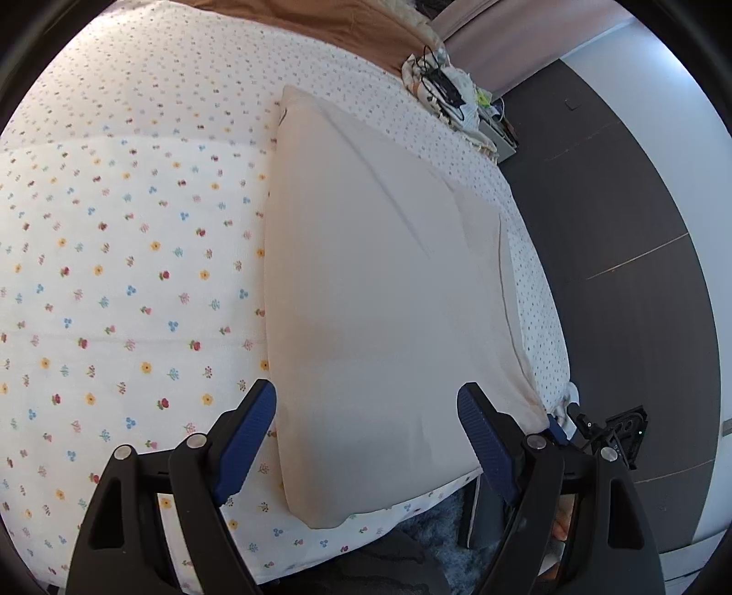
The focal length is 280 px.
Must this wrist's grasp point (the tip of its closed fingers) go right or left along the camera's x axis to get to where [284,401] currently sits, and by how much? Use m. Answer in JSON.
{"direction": "left", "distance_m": 0.047}

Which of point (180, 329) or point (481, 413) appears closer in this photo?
point (481, 413)

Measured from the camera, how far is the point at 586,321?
1.078 m

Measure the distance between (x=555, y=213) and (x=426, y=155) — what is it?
118.6 cm

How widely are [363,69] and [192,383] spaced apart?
0.645 metres

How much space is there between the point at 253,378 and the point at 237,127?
0.809 ft

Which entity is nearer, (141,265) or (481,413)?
(481,413)

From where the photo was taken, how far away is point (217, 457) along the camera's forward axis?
0.219 feet

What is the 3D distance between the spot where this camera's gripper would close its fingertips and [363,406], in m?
0.061

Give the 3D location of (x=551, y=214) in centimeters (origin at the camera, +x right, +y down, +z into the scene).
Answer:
(99.1, -50.7, 118.8)

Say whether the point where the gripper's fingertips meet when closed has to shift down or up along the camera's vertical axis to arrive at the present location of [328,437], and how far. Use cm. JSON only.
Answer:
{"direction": "down", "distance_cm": 4.5}

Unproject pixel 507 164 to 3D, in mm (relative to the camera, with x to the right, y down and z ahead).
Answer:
(849, -857, 1348)

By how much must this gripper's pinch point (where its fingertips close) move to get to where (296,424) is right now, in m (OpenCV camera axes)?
(-0.040, 0.034, 0.028)

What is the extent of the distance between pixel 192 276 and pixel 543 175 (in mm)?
1664

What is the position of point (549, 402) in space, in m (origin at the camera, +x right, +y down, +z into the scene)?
(0.380, 0.186, 0.463)

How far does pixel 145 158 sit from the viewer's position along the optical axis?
16.1 centimetres

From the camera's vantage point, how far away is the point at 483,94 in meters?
1.139

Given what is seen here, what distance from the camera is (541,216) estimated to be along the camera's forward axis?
123.1 cm

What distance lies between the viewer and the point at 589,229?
1030 mm

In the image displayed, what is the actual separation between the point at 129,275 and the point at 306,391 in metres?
0.144

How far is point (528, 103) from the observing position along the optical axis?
3.768 feet

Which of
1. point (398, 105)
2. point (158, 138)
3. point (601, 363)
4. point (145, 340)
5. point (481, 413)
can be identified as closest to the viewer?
point (481, 413)

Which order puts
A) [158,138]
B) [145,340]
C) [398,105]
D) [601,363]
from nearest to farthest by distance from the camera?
[145,340] < [158,138] < [398,105] < [601,363]

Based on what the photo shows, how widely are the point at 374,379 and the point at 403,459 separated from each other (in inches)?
2.57

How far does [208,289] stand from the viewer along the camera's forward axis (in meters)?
0.175

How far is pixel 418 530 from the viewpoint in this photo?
654mm

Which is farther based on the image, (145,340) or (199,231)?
(199,231)
